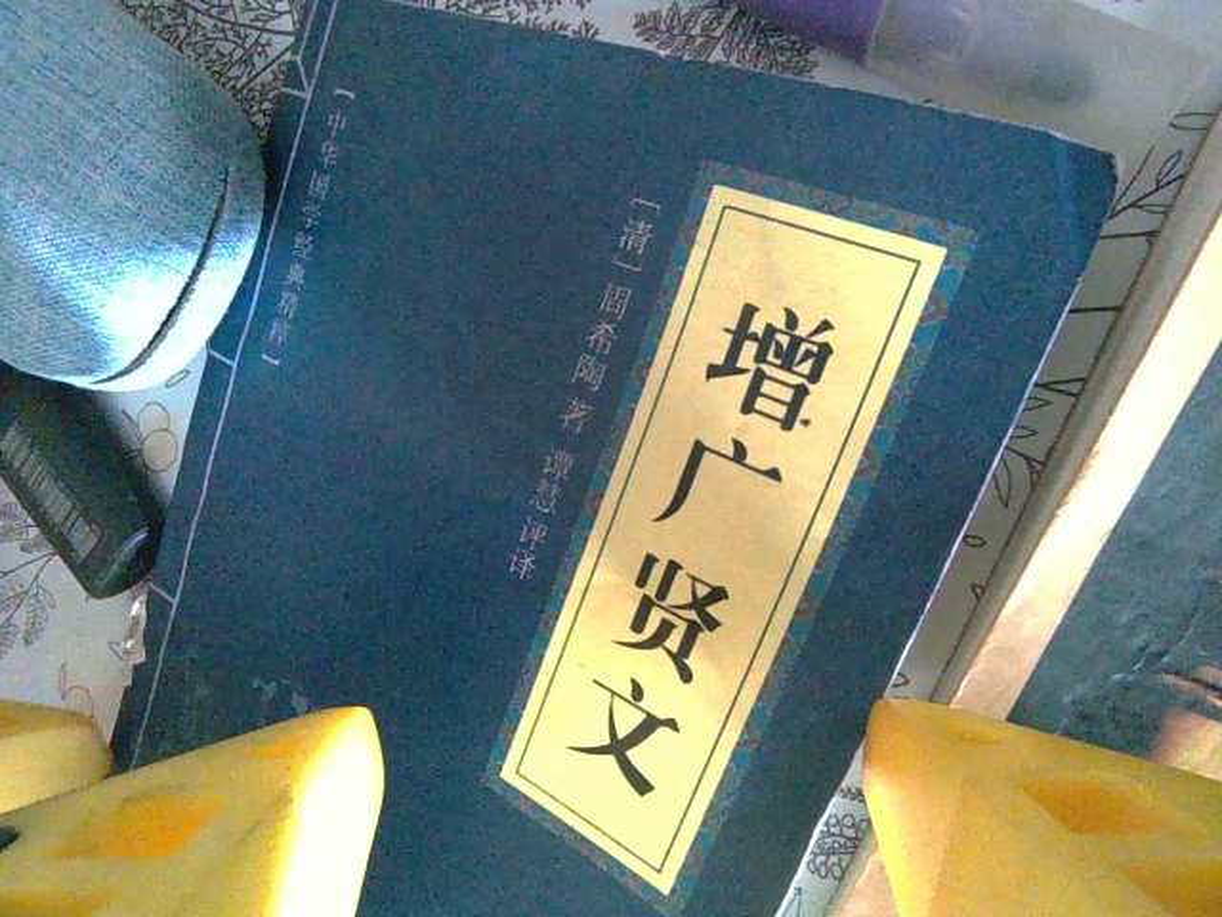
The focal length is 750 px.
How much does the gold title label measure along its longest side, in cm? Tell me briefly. I'd say 9.1 cm.
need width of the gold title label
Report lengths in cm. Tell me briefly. About 3.0 cm across.
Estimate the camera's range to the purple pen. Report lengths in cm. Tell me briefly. 10.0 cm or so.
